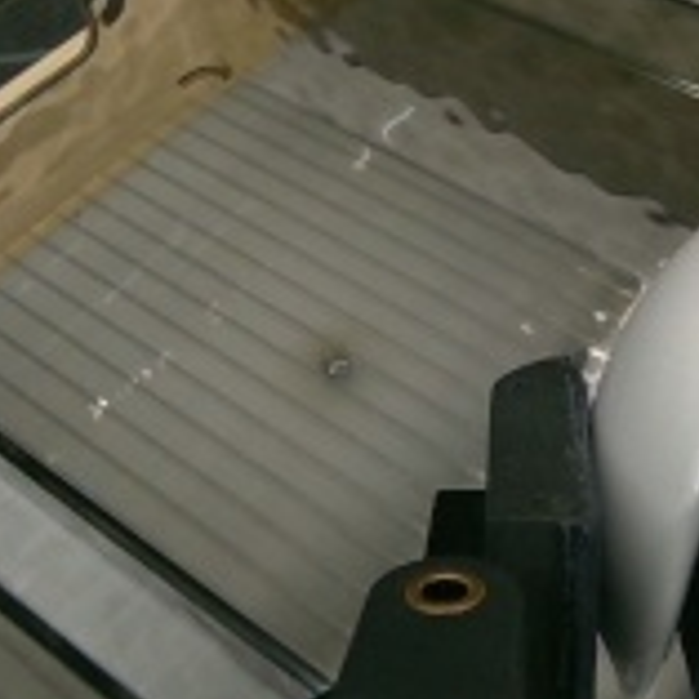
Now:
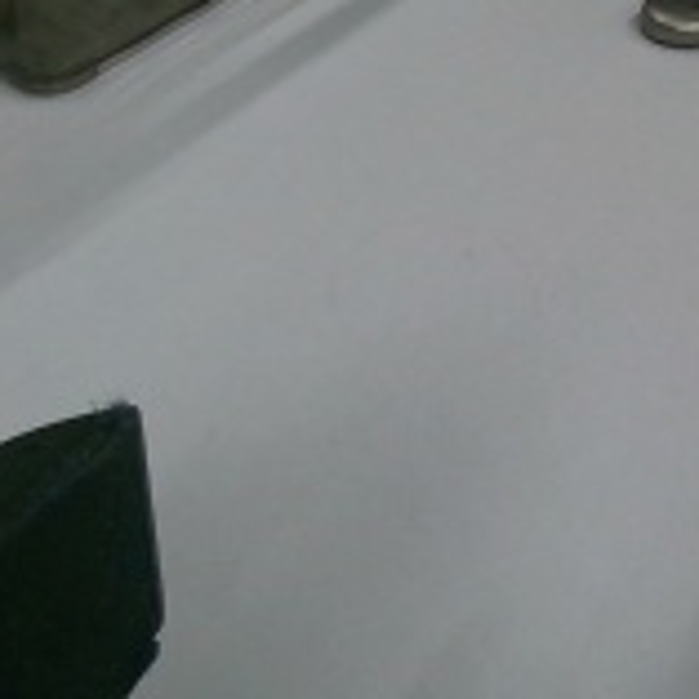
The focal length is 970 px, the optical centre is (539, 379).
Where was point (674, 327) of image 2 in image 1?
out of view
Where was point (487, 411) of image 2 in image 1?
out of view
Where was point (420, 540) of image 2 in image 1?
out of view
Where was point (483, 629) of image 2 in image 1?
out of view
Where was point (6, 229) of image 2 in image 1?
out of view
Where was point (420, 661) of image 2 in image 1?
out of view
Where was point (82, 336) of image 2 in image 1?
out of view
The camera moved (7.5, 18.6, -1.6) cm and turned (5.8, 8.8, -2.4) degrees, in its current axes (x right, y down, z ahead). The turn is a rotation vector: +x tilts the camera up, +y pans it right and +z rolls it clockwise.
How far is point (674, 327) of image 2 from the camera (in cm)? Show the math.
Match in image 1: out of view, so can't triangulate
Estimated depth: about 19.1 cm
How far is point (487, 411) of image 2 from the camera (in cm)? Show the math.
Match in image 1: out of view, so can't triangulate
Estimated depth: about 17.3 cm
